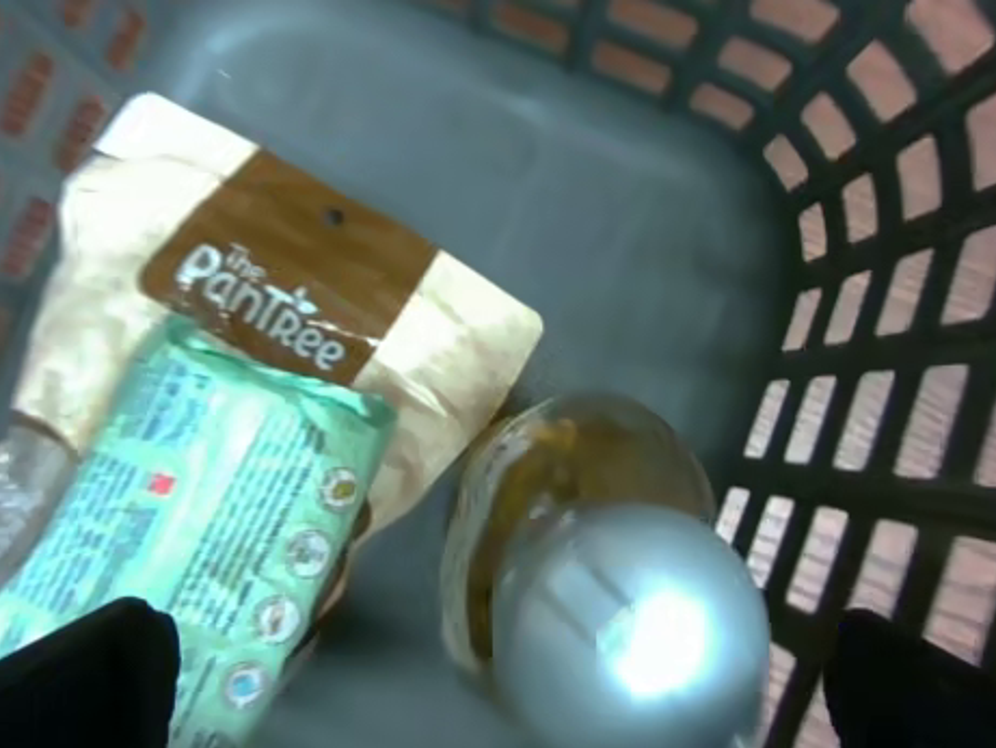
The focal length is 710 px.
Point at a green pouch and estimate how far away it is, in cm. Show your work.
Position in the image: (202, 522)
Endpoints: (66, 495), (310, 617)
Size in pixels = sqrt((310 - 66)^2 + (617 - 495)^2) = 273 px
Real size ≈ 7.0 cm
Distance from the camera = focal length * real size / size in pixels = 710 * 7.0 / 273 = 18.2 cm
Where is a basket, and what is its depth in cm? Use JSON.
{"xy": [822, 204], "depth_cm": 21.6}
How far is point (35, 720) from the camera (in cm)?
7.1
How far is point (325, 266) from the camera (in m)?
0.22
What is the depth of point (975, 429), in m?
0.14
